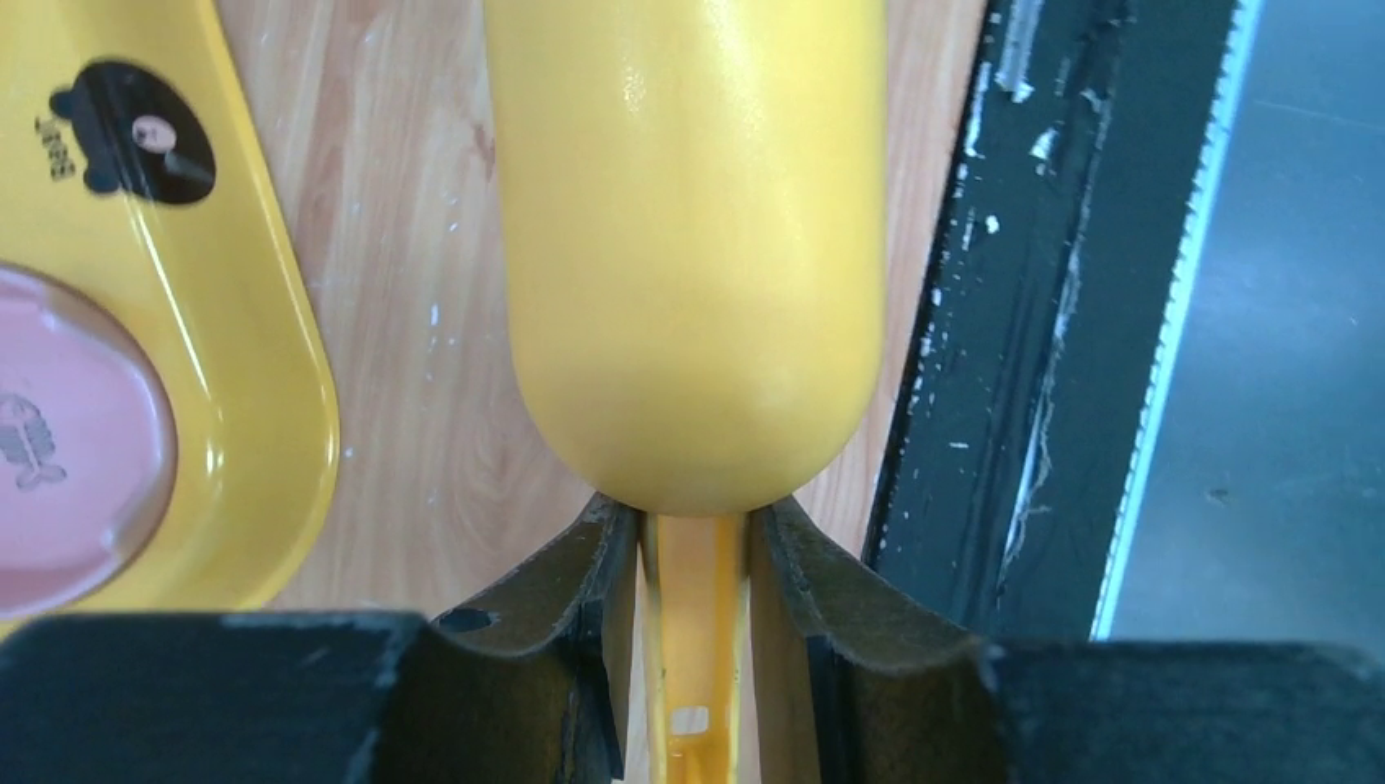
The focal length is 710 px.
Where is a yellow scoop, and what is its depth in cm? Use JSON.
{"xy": [690, 110], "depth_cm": 8.3}
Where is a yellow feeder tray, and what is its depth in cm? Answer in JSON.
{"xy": [170, 392], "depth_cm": 25.3}
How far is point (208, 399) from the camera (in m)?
0.26
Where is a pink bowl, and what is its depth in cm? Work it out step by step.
Position in the image: (89, 445)
Endpoints: (88, 301), (88, 592)
Size in pixels = 592 − 301 = 291 px
Real size ≈ 10.5 cm
Distance from the camera = focal length × real size ÷ size in pixels = 710 × 10.5 ÷ 291 = 25.6 cm
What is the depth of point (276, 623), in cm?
3.4
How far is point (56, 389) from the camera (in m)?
0.27
